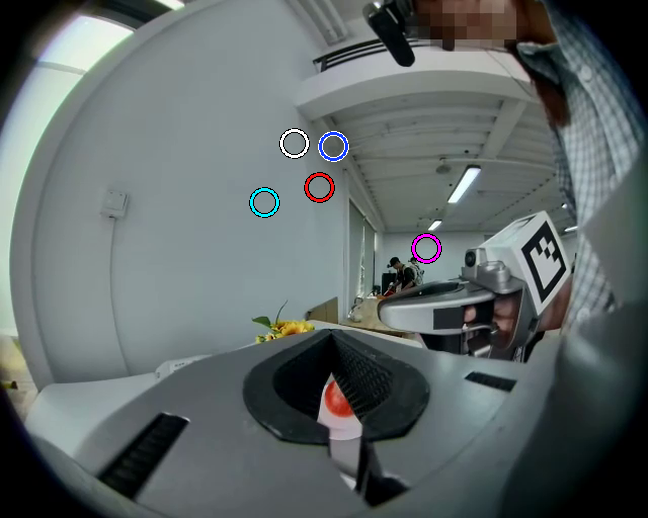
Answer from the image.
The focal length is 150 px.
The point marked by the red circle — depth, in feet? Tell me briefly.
4.4 ft or so.
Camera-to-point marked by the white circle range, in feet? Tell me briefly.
3.2 ft, roughly.
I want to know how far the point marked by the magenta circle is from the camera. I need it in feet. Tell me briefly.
It's 14.3 ft away.
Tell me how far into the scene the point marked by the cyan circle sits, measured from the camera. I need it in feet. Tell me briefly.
Depth: 2.6 ft.
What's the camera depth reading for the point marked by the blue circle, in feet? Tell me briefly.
Roughly 4.8 ft.
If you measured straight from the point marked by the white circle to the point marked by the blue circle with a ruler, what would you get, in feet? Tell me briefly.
Approximately 2.3 ft.
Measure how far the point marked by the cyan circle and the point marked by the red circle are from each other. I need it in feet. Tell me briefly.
Close to 2.3 ft.
